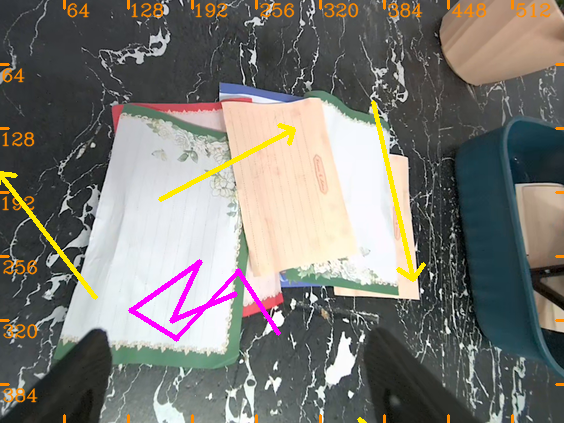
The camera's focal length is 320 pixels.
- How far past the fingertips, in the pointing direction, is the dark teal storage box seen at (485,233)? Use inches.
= 8.0
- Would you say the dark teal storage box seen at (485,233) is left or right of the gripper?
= right
